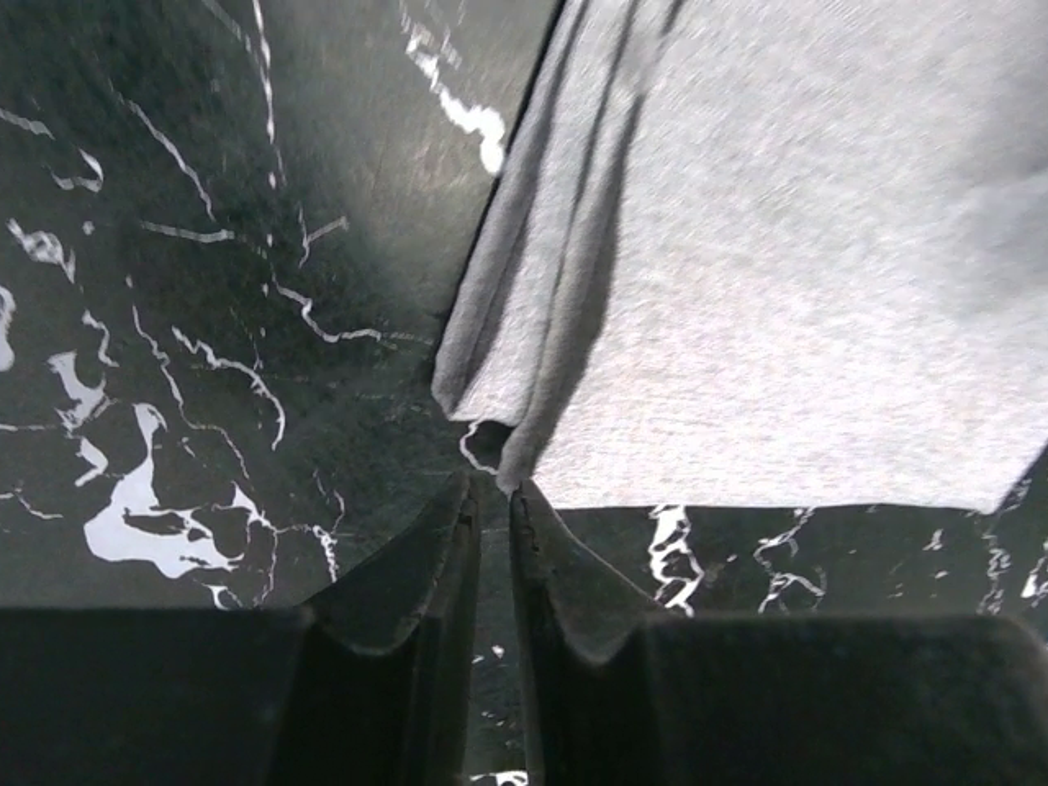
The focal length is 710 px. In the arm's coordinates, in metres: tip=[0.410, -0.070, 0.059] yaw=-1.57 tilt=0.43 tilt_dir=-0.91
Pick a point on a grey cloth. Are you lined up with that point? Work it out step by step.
Grey cloth: pixel (808, 293)
Going straight down, the gripper lands at: (434, 374)
Error right in the image ≈ 0.114 m
Error up in the image ≈ 0.006 m
Image right, in the arm's axes = (cos(yaw), sin(yaw)) = (cos(-1.57), sin(-1.57)) = (0.001, -1.000)
Image up, in the arm's axes = (-sin(yaw), cos(yaw)) = (1.000, 0.001)
Move = error right × image right + error up × image up = 0.114 × (0.001, -1.000) + 0.006 × (1.000, 0.001) = (0.006, -0.114) m
Target = tip + move = (0.410, -0.070) + (0.006, -0.114) = (0.416, -0.184) m
Length of the move = √(0.006² + (-0.114)²) = 0.114 m
Lined up (within 0.02 m)? 0.114 ≥ 0.02, so no
